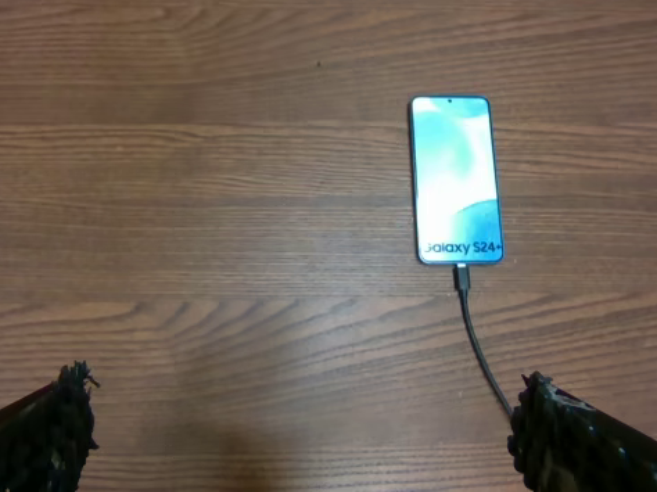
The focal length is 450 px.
(1) Is the tool tip left of the phone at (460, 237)? Return a boolean.
Solution: True
(2) Still short of the phone after the jaws advance 10 centimeters straight ahead? Return a boolean.
Solution: True
